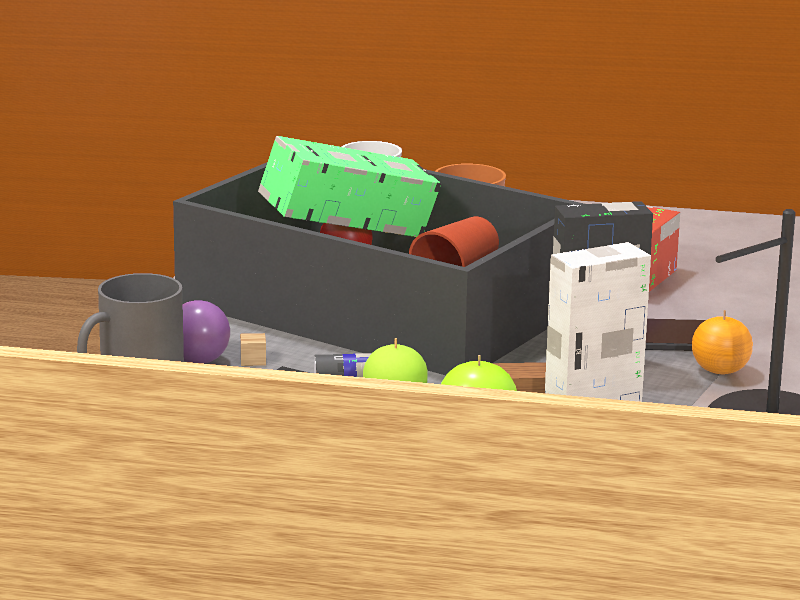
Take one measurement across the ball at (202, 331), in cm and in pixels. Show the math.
Physical size ~ 4.9 cm
Edge pixels: (183, 331), (229, 331)
Size in the image = 229 - 183 = 46 px
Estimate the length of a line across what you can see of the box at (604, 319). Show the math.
Physical size ~ 9.7 cm
Edge pixels: (548, 316), (646, 322)
Size in the image = sqrt((646 - 548)**2 + (322 - 316)**2) = 98 px
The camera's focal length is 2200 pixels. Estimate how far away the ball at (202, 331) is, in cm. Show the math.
Depth = focal length * physical size / size in the image = 2200 * 4.9 / 46 = 234.3 cm
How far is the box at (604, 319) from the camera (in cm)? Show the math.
Depth = focal length * physical size / size in the image = 2200 * 9.7 / 98 = 217.8 cm
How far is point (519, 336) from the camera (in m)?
2.35
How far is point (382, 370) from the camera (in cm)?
217.5
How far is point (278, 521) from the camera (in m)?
1.81
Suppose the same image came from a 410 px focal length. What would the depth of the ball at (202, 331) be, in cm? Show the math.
Depth = focal length * physical size / size in the image = 410 * 4.9 / 46 = 43.7 cm
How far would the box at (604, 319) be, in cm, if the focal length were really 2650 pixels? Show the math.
Depth = focal length * physical size / size in the image = 2650 * 9.7 / 98 = 262.3 cm
